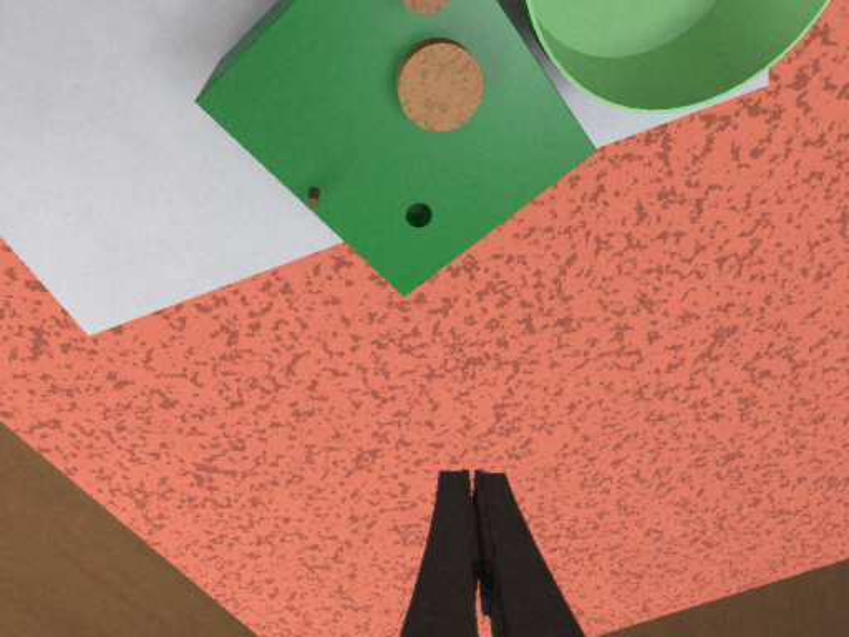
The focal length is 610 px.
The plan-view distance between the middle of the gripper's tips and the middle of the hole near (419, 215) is 0.03 meters.
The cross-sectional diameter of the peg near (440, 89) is 0.03 meters.
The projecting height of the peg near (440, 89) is 0.01 meters.
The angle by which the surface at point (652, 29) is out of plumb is 90 deg.
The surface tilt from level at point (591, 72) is 79 deg.
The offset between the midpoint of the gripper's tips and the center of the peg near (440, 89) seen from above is 0.04 meters.
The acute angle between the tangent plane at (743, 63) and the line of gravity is 4 deg.
